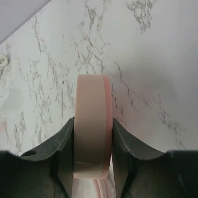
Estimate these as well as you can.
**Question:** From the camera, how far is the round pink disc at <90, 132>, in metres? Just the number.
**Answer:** 0.119

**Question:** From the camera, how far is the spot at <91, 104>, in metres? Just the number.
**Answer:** 0.125

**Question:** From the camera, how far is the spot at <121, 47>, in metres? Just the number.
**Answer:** 0.201

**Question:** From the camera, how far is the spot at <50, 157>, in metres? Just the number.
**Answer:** 0.063

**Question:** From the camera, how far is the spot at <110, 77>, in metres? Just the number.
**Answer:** 0.209

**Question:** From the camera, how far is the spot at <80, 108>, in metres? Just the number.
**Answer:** 0.124

